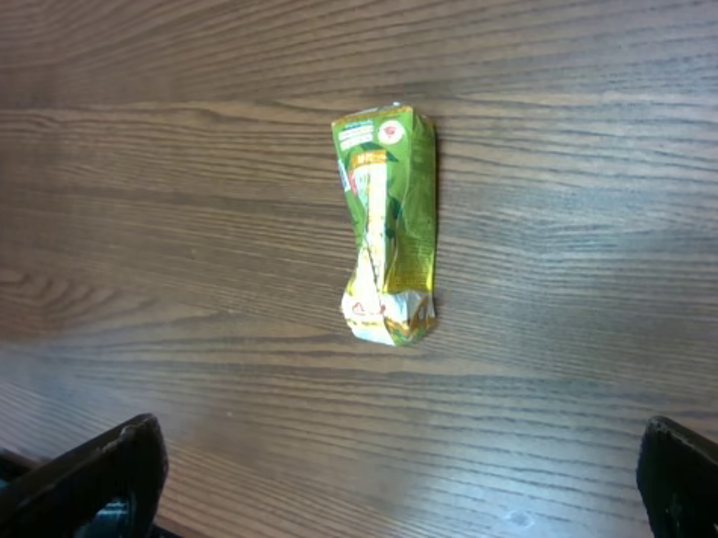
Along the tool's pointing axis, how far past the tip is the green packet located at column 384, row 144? ~0.208 meters
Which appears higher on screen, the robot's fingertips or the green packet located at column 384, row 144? the green packet located at column 384, row 144
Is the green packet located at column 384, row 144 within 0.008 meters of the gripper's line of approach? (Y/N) N
